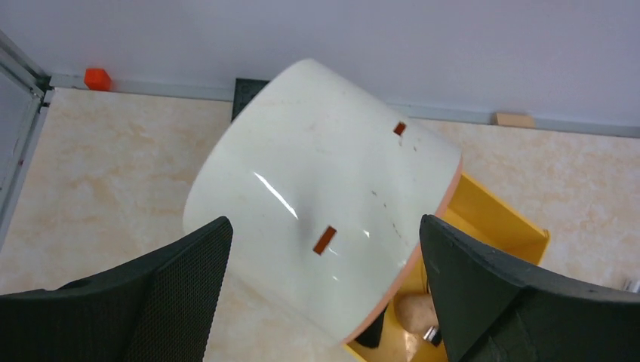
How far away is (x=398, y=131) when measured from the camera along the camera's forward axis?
268 mm

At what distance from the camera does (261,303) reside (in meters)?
0.436

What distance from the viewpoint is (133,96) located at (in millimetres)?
507

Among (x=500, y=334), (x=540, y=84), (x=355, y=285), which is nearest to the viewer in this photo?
(x=500, y=334)

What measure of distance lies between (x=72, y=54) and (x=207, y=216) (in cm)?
42.5

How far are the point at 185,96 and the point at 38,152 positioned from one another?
216mm

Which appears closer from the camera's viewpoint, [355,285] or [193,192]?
[355,285]

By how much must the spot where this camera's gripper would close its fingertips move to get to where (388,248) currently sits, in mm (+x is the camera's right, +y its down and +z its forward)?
(44, 28, 78)

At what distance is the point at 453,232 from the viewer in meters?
0.117

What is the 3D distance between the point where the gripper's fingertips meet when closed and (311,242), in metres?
0.087

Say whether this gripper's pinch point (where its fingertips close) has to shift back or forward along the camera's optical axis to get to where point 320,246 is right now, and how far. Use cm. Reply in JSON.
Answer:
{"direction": "forward", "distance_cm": 8.2}

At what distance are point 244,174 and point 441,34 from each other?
1.153ft

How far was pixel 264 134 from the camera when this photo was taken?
0.805 feet

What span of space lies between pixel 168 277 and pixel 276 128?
17.1 cm

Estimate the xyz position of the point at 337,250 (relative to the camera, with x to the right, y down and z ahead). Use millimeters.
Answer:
(9, 48, 230)

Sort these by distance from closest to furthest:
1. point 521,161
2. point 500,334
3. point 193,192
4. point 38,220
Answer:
1. point 500,334
2. point 193,192
3. point 38,220
4. point 521,161

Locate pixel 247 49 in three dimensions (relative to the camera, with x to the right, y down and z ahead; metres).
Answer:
(-0.114, -0.192, 0.472)

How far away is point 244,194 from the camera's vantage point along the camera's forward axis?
24.0 centimetres

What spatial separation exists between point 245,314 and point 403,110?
41.9 cm

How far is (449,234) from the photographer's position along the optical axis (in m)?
0.116

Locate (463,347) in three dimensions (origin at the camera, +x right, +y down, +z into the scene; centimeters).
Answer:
(4.3, 5.2, 10.1)

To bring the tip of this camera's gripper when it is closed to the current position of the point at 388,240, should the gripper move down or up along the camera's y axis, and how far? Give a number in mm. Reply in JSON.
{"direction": "down", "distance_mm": 22}

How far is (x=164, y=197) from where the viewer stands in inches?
18.22

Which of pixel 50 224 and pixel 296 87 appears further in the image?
pixel 50 224

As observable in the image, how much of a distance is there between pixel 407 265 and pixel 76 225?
44.4 cm

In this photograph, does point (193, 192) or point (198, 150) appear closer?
point (193, 192)

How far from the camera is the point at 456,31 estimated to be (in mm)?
434
